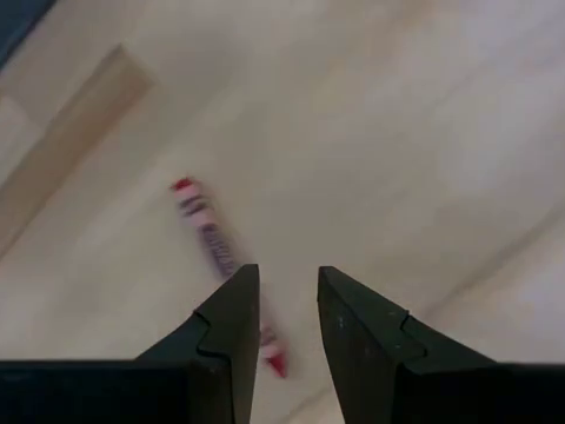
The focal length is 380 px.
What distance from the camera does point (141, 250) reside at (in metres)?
0.161

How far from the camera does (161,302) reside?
16.4cm

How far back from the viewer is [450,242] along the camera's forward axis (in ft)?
0.486

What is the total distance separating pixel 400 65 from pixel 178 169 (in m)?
0.094

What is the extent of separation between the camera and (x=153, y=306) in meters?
0.165

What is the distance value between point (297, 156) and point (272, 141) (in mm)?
11

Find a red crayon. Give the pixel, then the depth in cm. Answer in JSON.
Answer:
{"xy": [218, 252], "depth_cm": 15.7}

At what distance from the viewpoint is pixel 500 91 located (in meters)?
0.139

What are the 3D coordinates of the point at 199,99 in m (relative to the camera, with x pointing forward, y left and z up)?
(0.150, 0.033, 0.045)

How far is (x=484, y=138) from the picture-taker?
142 millimetres

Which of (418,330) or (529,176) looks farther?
(529,176)

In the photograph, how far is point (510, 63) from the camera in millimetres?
138

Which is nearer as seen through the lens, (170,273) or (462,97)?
(462,97)

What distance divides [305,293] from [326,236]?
1.00 inches

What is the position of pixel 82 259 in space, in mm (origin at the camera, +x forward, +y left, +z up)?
(165, 90, -22)

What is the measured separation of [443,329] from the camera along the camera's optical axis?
0.502ft

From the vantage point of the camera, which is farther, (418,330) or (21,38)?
(21,38)

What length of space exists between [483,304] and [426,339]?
99 mm
